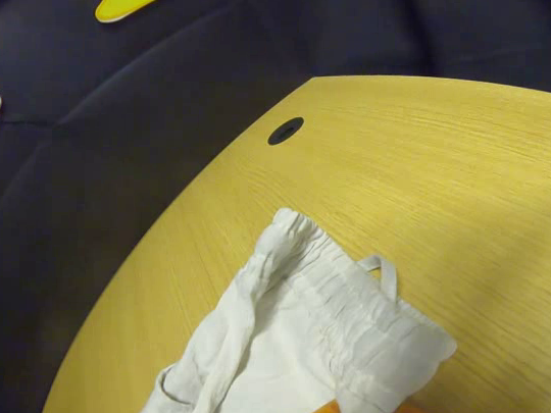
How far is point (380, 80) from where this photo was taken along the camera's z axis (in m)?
0.363

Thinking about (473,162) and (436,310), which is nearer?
(436,310)

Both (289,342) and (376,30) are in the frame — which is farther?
(376,30)

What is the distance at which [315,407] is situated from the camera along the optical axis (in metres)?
0.131

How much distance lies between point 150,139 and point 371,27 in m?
0.423

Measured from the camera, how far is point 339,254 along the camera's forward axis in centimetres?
19.1

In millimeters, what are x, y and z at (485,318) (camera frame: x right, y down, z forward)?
(92, 55, 115)

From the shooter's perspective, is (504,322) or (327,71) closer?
(504,322)

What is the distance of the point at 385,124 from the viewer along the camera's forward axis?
28.0 centimetres

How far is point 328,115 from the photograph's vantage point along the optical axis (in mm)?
366

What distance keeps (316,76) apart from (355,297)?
47.6 cm

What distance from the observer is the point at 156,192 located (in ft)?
1.555

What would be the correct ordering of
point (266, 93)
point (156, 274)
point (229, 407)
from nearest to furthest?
point (229, 407), point (156, 274), point (266, 93)

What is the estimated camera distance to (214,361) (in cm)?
19.6

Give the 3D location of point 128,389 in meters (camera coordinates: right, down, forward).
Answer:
(-0.170, 0.197, 0.267)

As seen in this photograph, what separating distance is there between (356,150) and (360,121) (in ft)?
0.174

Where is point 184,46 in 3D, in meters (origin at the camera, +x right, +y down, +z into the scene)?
(-0.142, -0.253, 0.393)

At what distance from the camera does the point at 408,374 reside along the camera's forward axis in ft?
0.372

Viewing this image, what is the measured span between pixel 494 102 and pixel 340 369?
250 mm

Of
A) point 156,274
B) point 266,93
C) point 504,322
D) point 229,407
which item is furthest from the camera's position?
point 266,93

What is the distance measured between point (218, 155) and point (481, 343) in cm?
45.7

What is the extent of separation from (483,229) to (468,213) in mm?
16

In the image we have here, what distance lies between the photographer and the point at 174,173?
18.88 inches
